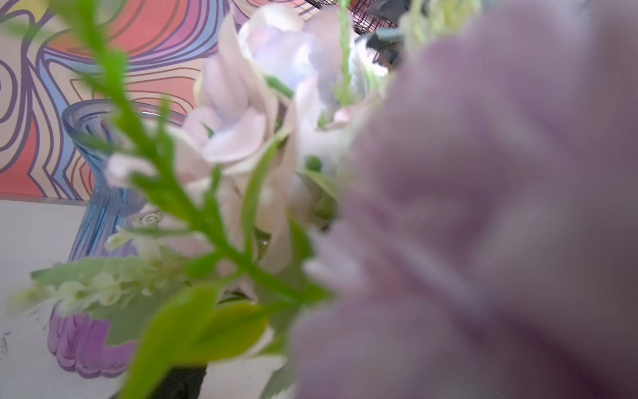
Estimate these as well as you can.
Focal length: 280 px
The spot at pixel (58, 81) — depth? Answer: approximately 0.401 m
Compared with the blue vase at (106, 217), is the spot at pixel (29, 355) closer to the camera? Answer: no
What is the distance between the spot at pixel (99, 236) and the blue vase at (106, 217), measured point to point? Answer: approximately 0.016 m
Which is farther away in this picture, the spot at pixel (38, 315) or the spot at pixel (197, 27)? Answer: the spot at pixel (197, 27)
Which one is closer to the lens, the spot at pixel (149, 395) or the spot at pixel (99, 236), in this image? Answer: the spot at pixel (149, 395)
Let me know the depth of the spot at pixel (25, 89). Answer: approximately 0.393 m
